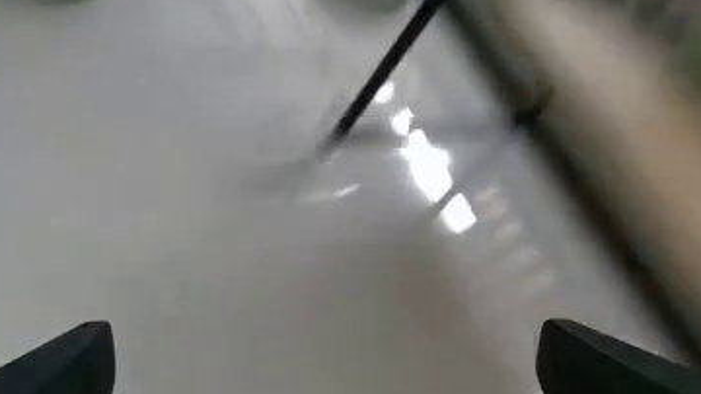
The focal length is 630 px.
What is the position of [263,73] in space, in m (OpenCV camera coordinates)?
(-0.062, -0.086, 0.449)

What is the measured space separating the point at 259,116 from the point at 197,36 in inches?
3.04

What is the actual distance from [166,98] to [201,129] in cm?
3.0

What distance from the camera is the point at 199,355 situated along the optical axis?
0.964 ft

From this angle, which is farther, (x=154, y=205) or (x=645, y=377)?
(x=154, y=205)

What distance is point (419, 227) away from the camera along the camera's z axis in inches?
16.74

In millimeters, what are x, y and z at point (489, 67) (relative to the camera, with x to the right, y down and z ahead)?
(125, -117, 606)

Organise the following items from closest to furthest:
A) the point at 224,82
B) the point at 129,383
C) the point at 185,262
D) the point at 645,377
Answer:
the point at 645,377, the point at 129,383, the point at 185,262, the point at 224,82

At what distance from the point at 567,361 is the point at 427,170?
0.369m

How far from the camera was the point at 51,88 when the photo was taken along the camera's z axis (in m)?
0.350

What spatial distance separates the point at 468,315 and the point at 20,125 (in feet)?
0.924

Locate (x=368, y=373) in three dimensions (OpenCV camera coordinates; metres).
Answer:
(0.009, 0.094, 0.334)

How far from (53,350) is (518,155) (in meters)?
0.489

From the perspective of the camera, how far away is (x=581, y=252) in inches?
19.45

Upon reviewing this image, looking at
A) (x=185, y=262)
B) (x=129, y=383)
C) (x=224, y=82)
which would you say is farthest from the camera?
(x=224, y=82)

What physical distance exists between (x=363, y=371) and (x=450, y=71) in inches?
12.63

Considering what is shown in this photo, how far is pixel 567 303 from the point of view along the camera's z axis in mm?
449

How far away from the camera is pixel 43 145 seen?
32.5cm

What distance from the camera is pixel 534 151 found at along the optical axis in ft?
1.816

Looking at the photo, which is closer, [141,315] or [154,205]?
[141,315]

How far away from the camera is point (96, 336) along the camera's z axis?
0.092m

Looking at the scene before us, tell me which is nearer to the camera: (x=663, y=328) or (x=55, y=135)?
(x=55, y=135)

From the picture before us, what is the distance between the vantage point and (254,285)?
0.334 meters
